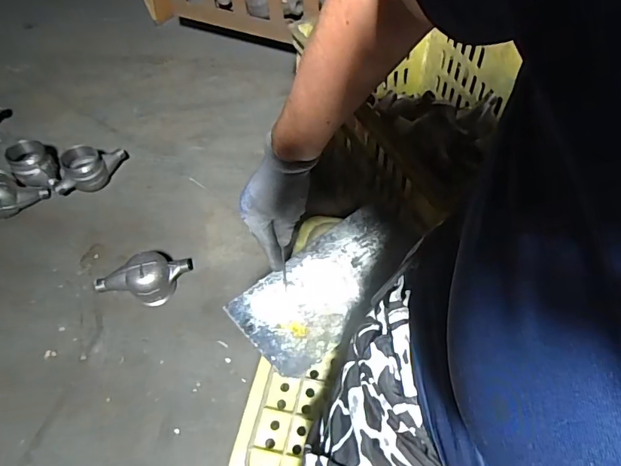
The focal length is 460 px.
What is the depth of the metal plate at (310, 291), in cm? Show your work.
Opposite edges: (257, 350), (406, 227)
Actual size ≈ 22.6 cm
Size in the image = √((406 − 257)² + (350 − 227)²) = 193 px
Distance = focal length × actual size ÷ size in the image = 460 × 22.6 ÷ 193 = 53.9 cm
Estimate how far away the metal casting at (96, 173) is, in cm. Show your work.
Opposite edges: (59, 156), (128, 156)
Actual size ≈ 14.7 cm
Size in the image = 128 − 59 = 69 px
Distance = focal length × actual size ÷ size in the image = 460 × 14.7 ÷ 69 = 98.0 cm
